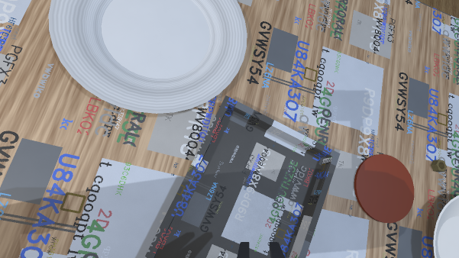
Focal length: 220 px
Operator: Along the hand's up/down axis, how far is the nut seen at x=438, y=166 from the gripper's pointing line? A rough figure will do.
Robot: 1 cm up
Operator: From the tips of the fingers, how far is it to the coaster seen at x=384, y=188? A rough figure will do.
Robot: 22 cm
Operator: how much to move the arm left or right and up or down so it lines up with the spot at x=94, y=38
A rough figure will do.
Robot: 18 cm to the left, 17 cm up
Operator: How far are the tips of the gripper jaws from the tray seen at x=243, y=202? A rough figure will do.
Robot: 9 cm
